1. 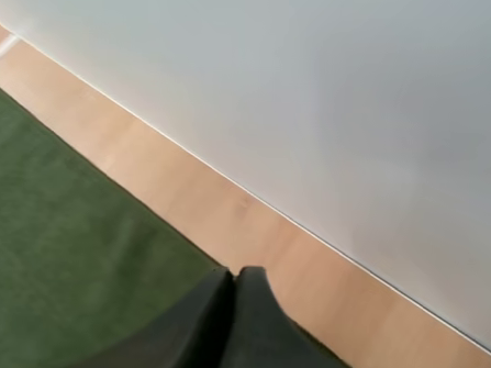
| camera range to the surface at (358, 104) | 23.0 cm. |
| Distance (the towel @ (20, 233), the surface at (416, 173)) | 31.1 cm. |
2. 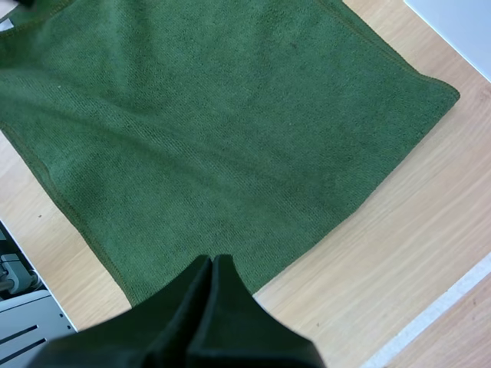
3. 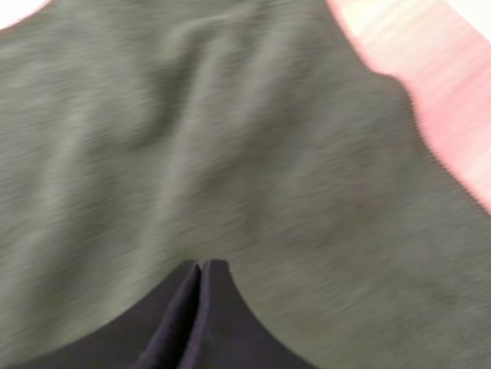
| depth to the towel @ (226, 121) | 21.9 cm. |
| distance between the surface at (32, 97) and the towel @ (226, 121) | 11.4 cm. |
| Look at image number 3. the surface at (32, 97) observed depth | 23.2 cm. |
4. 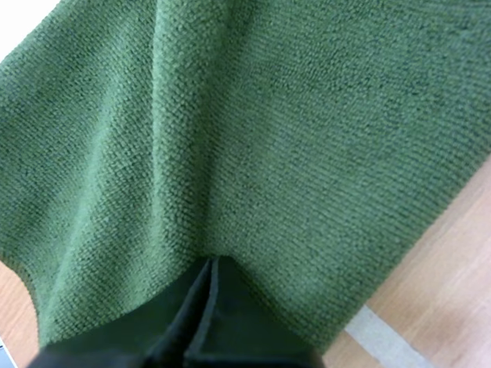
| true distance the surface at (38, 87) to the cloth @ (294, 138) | 11.9 cm. |
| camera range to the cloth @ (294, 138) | 10.6 cm. |
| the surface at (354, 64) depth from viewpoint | 10.1 cm. |
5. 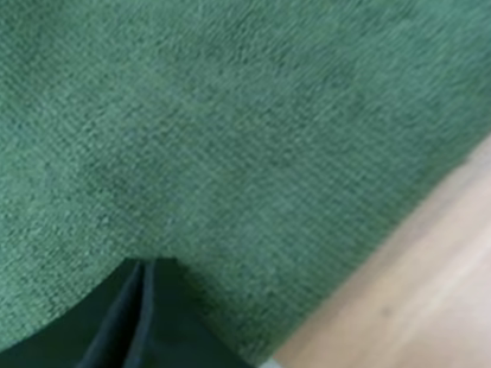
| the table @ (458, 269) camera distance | 11.2 cm. |
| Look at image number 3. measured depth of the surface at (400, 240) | 20.1 cm. |
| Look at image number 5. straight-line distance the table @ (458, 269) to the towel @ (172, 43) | 8.7 cm. |
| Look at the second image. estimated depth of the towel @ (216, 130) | 28.7 cm. |
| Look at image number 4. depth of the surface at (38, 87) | 13.8 cm. |
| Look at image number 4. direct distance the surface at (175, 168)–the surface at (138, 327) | 6.1 cm. |
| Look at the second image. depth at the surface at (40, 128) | 29.9 cm. |
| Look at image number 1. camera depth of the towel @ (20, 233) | 36.4 cm. |
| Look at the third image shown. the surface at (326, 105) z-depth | 21.6 cm. |
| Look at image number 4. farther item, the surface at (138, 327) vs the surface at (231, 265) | The surface at (231, 265). |
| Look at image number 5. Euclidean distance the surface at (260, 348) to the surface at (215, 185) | 3.7 cm. |
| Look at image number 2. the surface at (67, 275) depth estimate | 28.4 cm. |
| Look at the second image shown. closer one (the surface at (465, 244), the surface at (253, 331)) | The surface at (253, 331). |
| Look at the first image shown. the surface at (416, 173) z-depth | 23.2 cm. |
